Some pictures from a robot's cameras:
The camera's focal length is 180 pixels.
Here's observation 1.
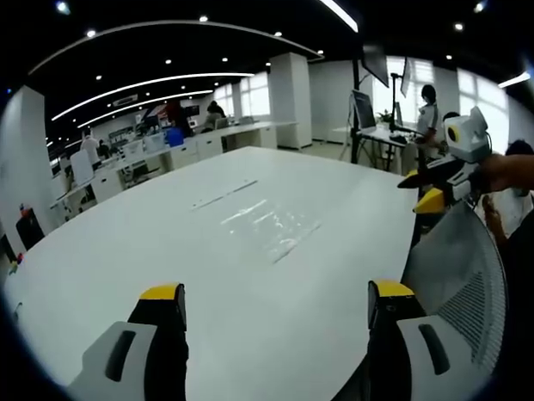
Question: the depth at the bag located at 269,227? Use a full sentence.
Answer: The bag located at 269,227 is at a depth of 17.8 inches.

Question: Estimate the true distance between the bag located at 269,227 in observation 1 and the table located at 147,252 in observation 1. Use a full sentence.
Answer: The estimated distance from the table located at 147,252 in observation 1 to the bag located at 269,227 in observation 1 is 13.0 inches.

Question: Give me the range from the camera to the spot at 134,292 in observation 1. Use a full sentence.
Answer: The spot at 134,292 in observation 1 is at a depth of 10.7 inches.

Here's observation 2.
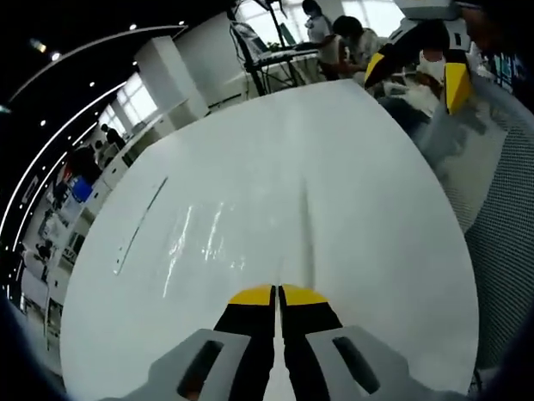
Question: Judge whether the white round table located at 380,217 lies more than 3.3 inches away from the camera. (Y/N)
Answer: Y

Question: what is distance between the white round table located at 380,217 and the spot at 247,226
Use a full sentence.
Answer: The actual distance between the white round table located at 380,217 and the spot at 247,226 is close to 6.6 inches.

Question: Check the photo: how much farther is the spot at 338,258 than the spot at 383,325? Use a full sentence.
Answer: The depth gap between the spot at 383,325 and the farther spot at 338,258 is 2.5 inches.

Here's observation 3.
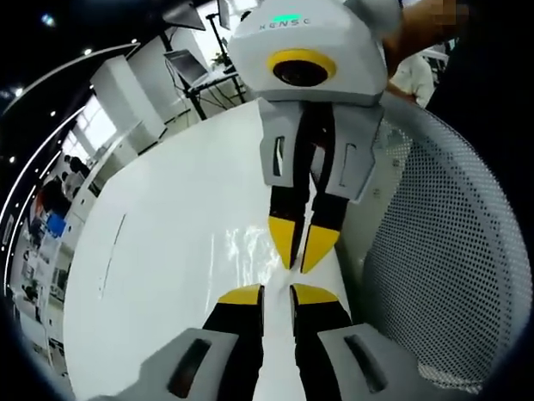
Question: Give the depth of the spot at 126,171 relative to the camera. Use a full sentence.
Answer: The distance between the lens and the spot at 126,171 is 30.7 inches.

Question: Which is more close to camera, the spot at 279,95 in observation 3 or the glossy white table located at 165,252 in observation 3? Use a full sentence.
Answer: Between the spot at 279,95 in observation 3 and the glossy white table located at 165,252 in observation 3, the one that comes first in depth is the spot at 279,95 in observation 3.

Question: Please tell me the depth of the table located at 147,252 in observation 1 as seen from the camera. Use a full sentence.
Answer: The z-distance from the camera to the table located at 147,252 in observation 1 is 15.2 inches.

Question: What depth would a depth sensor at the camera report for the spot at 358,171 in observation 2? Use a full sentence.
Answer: From where the picture was taken, the spot at 358,171 in observation 2 is about 9.2 inches away.

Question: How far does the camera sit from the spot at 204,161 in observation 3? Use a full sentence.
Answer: The depth at the spot at 204,161 in observation 3 is 18.7 inches.

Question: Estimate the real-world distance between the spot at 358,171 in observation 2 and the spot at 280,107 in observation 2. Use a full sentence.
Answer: The straight-line distance between the spot at 358,171 in observation 2 and the spot at 280,107 in observation 2 is 14.5 inches.

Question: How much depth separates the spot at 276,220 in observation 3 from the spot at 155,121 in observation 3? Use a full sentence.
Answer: The difference in camera distance, the spot at 155,121 in observation 3 minus the spot at 276,220 in observation 3, is 137.0 inches.

